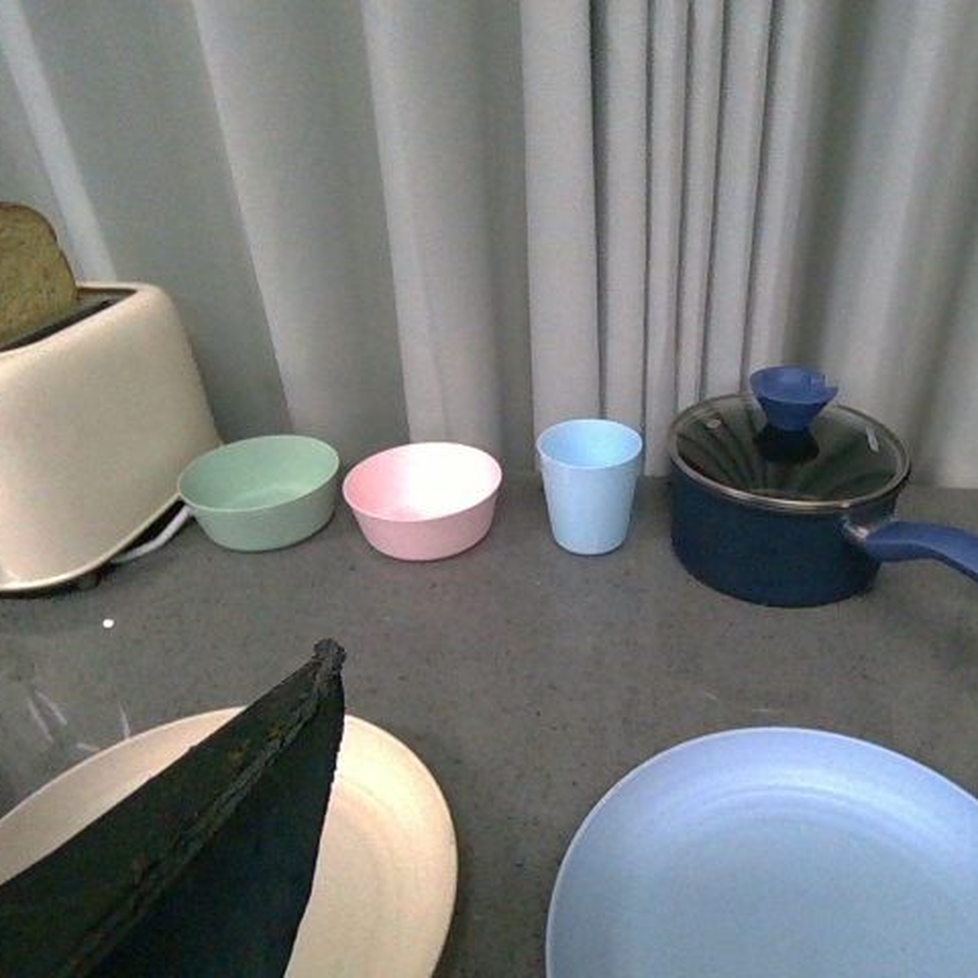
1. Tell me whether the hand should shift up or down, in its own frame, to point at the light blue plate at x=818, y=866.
For pointing at the light blue plate at x=818, y=866, the required vertical shift in the end effector's frame is down.
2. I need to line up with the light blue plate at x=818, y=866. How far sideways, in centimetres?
9.1 cm to the right or so.
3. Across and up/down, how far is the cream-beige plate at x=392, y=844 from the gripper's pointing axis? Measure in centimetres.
Move the gripper 10.8 cm to the left and 25.8 cm down.
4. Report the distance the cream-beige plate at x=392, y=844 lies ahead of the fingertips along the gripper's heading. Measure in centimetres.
The cream-beige plate at x=392, y=844: 16.9 cm.
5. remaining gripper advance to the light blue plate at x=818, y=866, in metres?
0.165 m forward.
